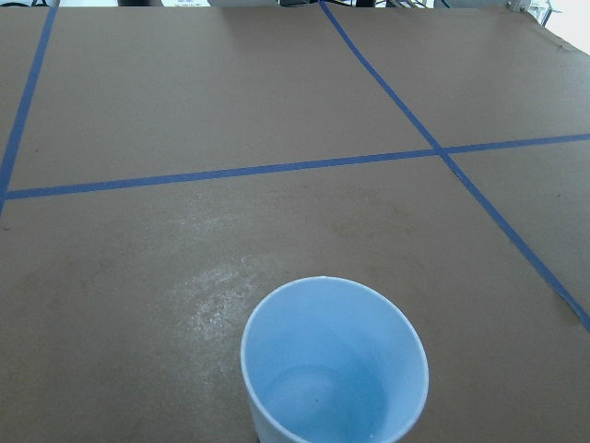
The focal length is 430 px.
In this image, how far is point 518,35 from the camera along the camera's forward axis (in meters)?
0.708

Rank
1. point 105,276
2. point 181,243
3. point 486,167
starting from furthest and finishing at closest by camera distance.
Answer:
point 486,167 > point 181,243 > point 105,276

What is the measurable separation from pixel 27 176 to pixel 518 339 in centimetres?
39.8

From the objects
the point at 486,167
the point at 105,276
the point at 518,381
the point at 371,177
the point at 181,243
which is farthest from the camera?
the point at 486,167

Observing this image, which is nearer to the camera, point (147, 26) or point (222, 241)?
point (222, 241)

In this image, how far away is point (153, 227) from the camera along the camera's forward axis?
327mm

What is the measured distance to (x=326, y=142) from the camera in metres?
0.432

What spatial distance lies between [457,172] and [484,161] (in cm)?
4.0

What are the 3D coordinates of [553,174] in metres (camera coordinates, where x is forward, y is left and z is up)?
(0.434, -0.264, 0.046)

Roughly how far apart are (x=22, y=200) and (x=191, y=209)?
13.1 centimetres

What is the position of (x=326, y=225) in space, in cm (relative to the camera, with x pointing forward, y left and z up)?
(34.8, -2.6, -0.5)

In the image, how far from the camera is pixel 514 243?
1.168 ft

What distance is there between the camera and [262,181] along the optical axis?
37.9cm

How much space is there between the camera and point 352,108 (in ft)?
1.591

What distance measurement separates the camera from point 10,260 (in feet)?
0.959

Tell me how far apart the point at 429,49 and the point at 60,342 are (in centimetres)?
59.9

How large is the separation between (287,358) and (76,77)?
0.408m

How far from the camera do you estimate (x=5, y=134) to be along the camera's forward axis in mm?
389

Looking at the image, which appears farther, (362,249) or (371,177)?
(371,177)

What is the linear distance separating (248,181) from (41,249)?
16.8 centimetres

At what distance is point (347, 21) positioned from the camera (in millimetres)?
669

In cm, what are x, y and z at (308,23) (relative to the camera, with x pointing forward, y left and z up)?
(64.7, -2.0, 29.9)

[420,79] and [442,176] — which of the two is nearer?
[442,176]
